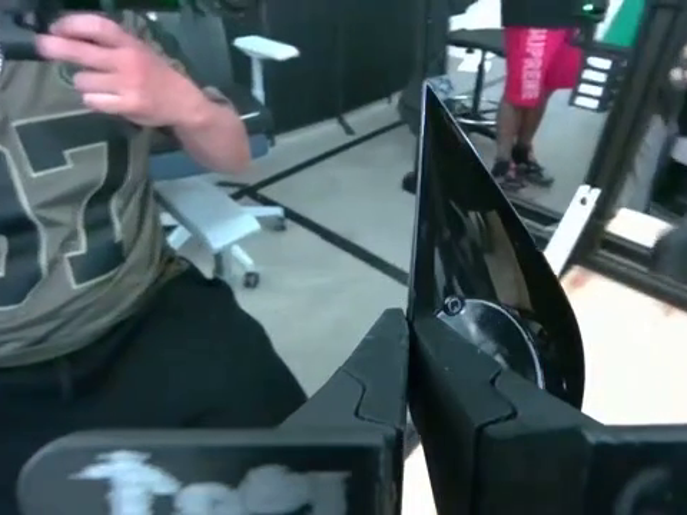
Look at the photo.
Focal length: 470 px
Depth-wise, of the leaf-shaped plate at (490, 245) and the point at (538, 109), the nearer is the leaf-shaped plate at (490, 245).
The camera sees the point at (558, 183) at a depth of 263 cm.
The person at (59, 213) appears at a camera distance of 61 cm.
Between the point at (337, 73) and the point at (342, 192), the one closer to the camera is the point at (342, 192).
In camera coordinates, the point at (490, 33) has a depth of 291 cm.
The direct distance between the person at (59, 213) and the leaf-shaped plate at (490, 245) works out to 63 cm.
